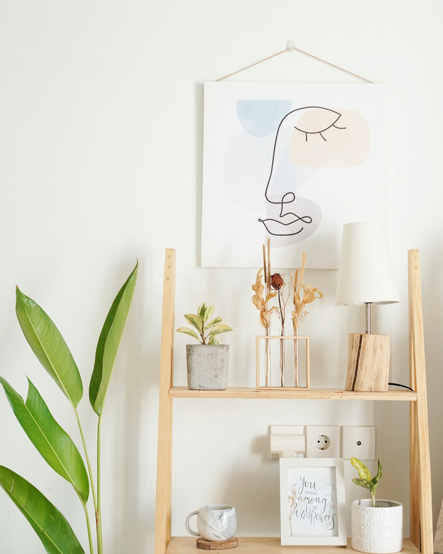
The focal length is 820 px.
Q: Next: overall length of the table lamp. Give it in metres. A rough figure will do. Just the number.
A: 0.4
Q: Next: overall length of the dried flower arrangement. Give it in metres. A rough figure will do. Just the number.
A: 0.3
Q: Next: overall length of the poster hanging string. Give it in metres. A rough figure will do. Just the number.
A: 0.4
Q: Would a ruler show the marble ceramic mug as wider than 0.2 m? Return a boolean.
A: False
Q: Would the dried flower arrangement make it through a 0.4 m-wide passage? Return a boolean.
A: True
